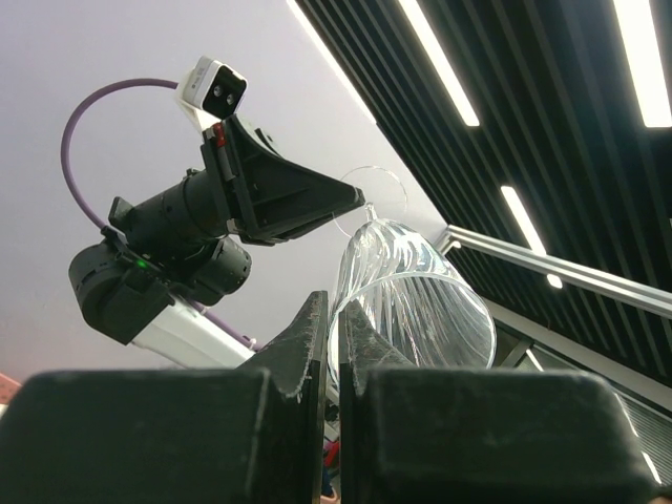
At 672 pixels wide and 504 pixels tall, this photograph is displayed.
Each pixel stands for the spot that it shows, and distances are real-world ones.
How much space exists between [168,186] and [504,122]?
2.153 meters

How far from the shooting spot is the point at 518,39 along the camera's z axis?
6.131ft

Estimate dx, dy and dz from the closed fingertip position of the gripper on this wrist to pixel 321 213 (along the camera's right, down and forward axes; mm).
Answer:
(-9, -47, 163)

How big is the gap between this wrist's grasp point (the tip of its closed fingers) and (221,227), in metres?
0.226

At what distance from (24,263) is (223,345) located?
474 millimetres

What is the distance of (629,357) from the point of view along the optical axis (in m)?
3.493

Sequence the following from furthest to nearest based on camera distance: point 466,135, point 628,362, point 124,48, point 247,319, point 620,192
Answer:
point 628,362
point 466,135
point 620,192
point 247,319
point 124,48

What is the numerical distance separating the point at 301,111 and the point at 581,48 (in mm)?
1477

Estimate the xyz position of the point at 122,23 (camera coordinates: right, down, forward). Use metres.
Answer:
(-0.346, -0.372, 0.658)

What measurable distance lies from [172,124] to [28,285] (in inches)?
14.57

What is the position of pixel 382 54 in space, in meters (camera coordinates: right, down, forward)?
(0.308, -1.326, 2.717)

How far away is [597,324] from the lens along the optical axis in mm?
3458

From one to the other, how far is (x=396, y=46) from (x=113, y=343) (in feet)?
8.022

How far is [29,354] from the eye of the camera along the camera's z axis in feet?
2.366

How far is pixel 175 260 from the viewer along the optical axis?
1.270 ft

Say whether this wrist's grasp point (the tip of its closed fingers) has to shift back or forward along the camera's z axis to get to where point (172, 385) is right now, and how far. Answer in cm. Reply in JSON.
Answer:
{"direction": "back", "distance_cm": 11.6}

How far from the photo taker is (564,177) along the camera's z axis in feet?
7.618

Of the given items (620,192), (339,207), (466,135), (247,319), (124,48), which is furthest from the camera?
(466,135)

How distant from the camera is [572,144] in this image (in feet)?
6.881

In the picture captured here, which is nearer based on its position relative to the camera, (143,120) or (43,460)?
(43,460)

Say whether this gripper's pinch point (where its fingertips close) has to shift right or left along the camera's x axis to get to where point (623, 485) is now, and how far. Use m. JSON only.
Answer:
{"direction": "right", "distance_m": 0.023}

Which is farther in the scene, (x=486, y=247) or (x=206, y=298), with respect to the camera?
(x=486, y=247)

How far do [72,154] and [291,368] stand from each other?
0.758 meters

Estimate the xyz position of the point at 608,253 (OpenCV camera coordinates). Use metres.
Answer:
(1.703, -0.001, 2.550)

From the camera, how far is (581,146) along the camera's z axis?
2.021 m

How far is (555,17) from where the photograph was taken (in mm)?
1665

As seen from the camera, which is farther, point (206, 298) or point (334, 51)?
point (334, 51)
